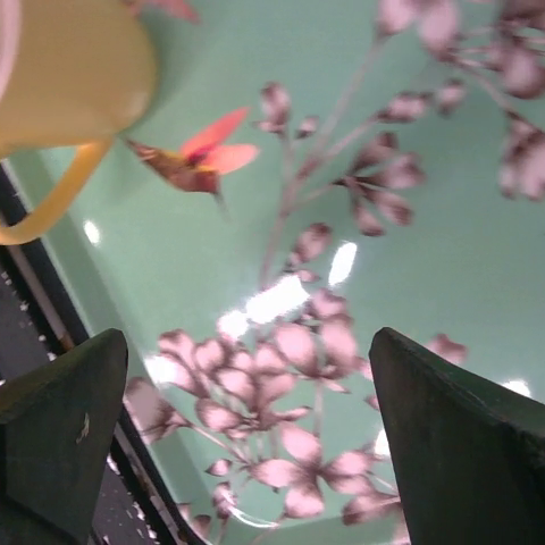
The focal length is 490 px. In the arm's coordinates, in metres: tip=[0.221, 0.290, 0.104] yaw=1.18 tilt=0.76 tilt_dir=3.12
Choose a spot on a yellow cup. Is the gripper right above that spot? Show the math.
Yellow cup: pixel (17, 45)
Spot straight below the gripper: (315, 282)
Offset right in the image: about -0.068 m
Offset up in the image: about 0.088 m
Image right, in the arm's axes = (cos(yaw), sin(yaw)) = (cos(1.18), sin(1.18)) = (0.381, 0.925)
Image up, in the arm's axes = (-sin(yaw), cos(yaw)) = (-0.925, 0.381)
Move = offset right * image right + offset up * image up = -0.068 * (0.381, 0.925) + 0.088 * (-0.925, 0.381) = (-0.107, -0.029) m
Goal = tip + move = (0.221, 0.290) + (-0.107, -0.029) = (0.114, 0.261) m
Distance to move = sqrt((-0.107)^2 + (-0.029)^2) = 0.111 m
Lined up (within 0.02 m)? 0.111 >= 0.02, so no
